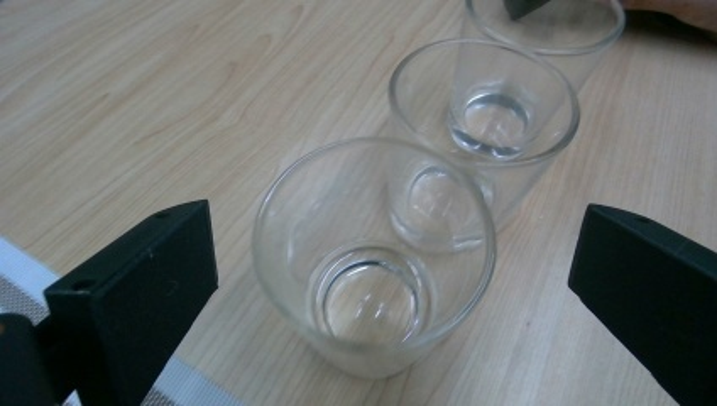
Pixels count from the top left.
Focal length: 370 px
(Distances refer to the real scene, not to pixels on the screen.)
**Question:** What is the distance between pixel <235, 379> and pixel <469, 374>, measured point to point? Round it.
**Answer:** 4 in

**Question:** Judging from the image, how far is pixel <136, 213> from pixel <271, 246>? Round it.
**Answer:** 3 in

**Question:** Guess how far pixel <136, 213> is from the lens. Round it.
**Answer:** 8 in

**Question:** So how far away from us is pixel <469, 374> in this picture? Round it.
**Answer:** 7 in

**Question:** I need to know which is nearer the camera, pixel <92, 131> or pixel <386, 345>.
**Answer:** Pixel <386, 345>

